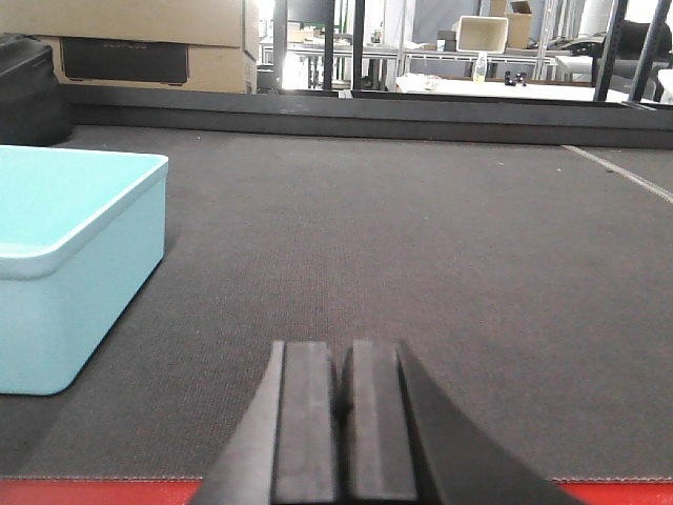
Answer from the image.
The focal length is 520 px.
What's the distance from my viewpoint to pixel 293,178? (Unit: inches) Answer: 32.2 in
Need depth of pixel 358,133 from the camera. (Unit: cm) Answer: 111.7 cm
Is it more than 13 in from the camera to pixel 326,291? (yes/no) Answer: Yes
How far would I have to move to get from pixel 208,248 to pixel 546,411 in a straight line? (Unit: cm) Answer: 36.4 cm
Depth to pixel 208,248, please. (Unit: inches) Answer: 22.2 in
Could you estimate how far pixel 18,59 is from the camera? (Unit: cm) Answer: 88.2 cm
